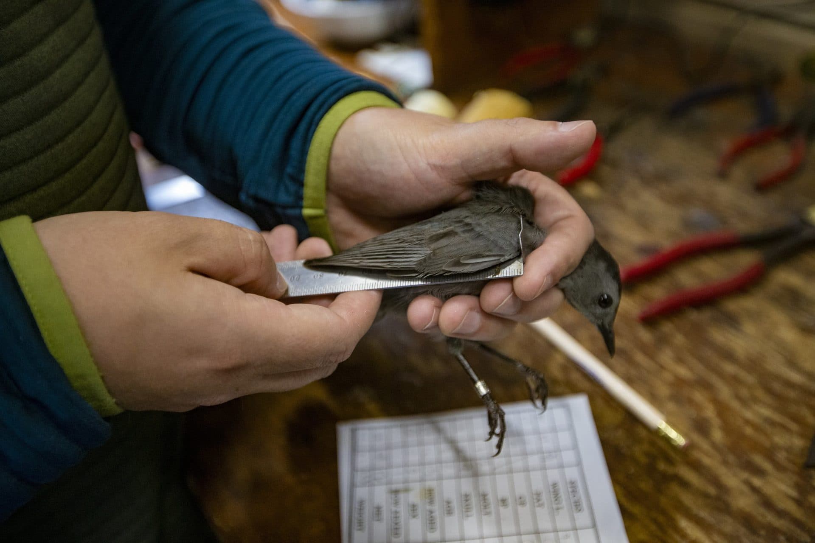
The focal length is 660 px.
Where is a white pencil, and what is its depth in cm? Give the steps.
Location: (609, 380)
Edges: (535, 321), (684, 445)
Span in the image = √((684 − 535)² + (445 − 321)²) = 194 px
Actual span ≈ 9.1 cm
Depth = focal length × actual span ÷ span in the image = 660 × 9.1 ÷ 194 = 31.0 cm
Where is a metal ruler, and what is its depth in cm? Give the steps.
Location: (375, 279)
Edges: (287, 281), (521, 272)
Span in the image = √((521 − 287)² + (281 − 272)²) = 234 px
Actual span ≈ 9.7 cm
Depth = focal length × actual span ÷ span in the image = 660 × 9.7 ÷ 234 = 27.4 cm
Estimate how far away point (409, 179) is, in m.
0.298
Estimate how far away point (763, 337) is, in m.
0.334
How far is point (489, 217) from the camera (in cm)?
28.4
